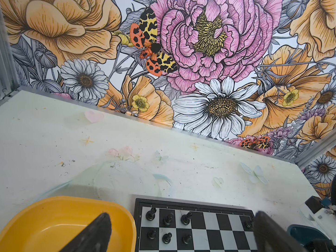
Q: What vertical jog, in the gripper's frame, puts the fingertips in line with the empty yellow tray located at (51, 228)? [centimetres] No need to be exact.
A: Just 15 centimetres down.
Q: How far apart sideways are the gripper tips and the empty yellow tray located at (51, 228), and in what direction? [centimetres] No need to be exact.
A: 21 centimetres to the left, roughly.
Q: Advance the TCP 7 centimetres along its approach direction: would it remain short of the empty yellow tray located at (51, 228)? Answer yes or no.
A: yes
